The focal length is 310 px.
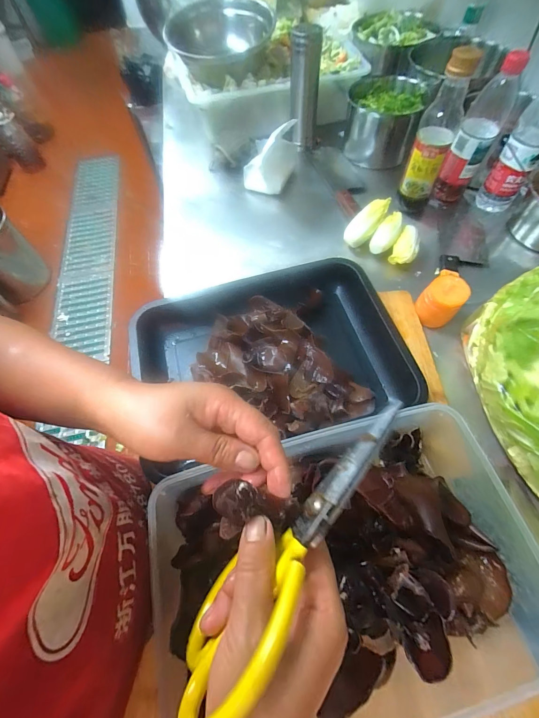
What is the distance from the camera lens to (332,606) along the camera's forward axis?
0.579 feet

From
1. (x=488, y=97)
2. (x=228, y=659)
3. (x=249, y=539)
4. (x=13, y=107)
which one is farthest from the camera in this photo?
(x=13, y=107)

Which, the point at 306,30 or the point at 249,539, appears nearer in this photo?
the point at 249,539

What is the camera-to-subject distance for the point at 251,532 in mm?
192

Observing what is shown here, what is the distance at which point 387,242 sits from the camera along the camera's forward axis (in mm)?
561

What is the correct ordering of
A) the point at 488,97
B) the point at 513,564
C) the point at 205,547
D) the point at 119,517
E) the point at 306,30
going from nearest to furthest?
the point at 119,517
the point at 205,547
the point at 513,564
the point at 488,97
the point at 306,30

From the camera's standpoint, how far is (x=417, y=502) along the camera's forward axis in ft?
0.977

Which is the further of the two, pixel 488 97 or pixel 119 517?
pixel 488 97

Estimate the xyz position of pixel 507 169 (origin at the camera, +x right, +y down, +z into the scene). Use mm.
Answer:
(445, -354, 578)

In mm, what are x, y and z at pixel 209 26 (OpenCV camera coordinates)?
(-144, -800, 743)

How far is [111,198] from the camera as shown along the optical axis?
188.6cm

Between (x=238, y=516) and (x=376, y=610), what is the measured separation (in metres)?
0.207

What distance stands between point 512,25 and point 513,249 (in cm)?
66.7

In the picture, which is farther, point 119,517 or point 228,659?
point 119,517

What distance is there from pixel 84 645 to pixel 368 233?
63.8cm

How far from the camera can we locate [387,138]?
2.315 ft

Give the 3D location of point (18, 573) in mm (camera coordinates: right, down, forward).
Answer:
(-113, 96, 139)

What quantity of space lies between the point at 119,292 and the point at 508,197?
5.947 ft

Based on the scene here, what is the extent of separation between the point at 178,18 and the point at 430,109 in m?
0.737

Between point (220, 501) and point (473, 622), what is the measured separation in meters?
0.290

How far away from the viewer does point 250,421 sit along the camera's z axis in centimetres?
21.4

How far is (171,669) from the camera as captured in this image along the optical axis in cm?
30.6

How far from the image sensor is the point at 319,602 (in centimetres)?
17.7
